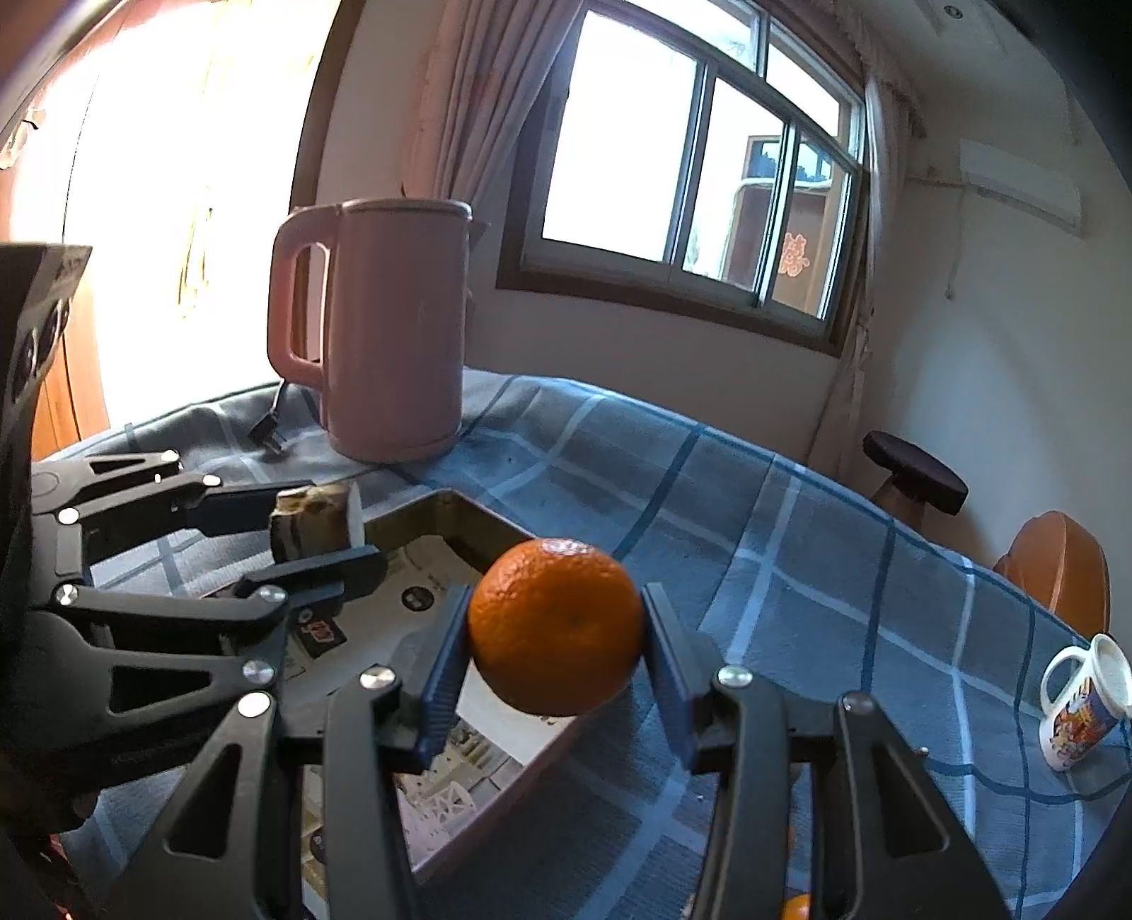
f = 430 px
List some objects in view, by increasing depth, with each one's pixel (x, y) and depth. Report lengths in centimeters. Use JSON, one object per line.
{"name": "pink electric kettle", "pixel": [388, 378], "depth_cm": 33.3}
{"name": "black round stool", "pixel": [917, 479], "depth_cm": 139.0}

